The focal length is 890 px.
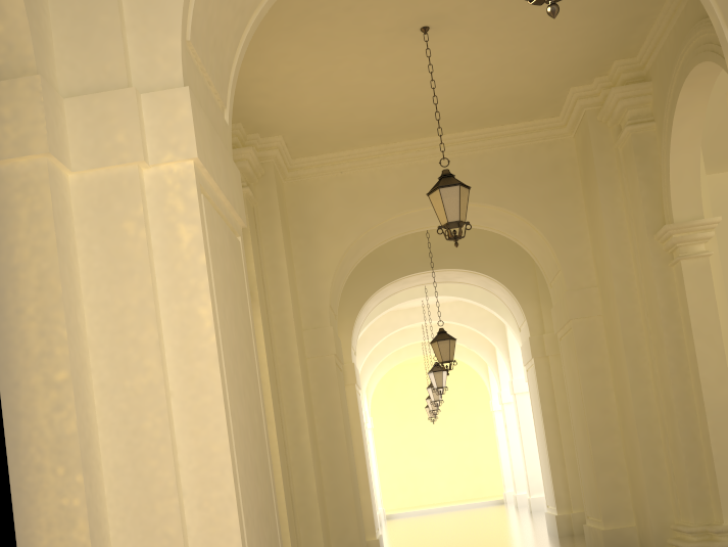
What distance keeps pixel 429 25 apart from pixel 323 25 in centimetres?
124

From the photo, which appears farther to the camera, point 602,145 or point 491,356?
point 491,356

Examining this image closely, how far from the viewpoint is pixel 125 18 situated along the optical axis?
5.51 metres

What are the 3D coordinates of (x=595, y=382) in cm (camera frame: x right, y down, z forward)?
(344, 162, 1324)

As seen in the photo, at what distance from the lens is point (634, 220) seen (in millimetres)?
12422

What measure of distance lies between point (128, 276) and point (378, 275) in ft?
44.1

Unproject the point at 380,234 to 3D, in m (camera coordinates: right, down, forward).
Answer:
(0.26, -0.60, 14.70)

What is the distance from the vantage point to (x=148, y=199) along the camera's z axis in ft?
17.3

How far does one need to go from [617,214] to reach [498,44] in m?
3.01

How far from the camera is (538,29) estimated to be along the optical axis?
1116 cm

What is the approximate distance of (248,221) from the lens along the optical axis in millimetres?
12259

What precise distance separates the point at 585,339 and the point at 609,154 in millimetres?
2651

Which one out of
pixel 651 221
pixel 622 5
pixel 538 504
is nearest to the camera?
pixel 622 5

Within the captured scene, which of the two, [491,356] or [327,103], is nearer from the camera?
[327,103]

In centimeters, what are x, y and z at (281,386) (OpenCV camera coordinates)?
(-117, 159, 1251)

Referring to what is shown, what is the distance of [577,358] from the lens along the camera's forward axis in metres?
13.4

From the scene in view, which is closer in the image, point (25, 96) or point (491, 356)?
point (25, 96)

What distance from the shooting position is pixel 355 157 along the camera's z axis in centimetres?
1407

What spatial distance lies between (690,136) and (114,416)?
28.4ft

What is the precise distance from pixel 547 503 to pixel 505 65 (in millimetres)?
9904

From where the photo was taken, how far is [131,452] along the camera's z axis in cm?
485

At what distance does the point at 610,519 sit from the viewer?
12.8 meters

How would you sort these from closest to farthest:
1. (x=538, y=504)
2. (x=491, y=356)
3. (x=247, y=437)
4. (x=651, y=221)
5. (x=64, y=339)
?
(x=64, y=339), (x=247, y=437), (x=651, y=221), (x=538, y=504), (x=491, y=356)
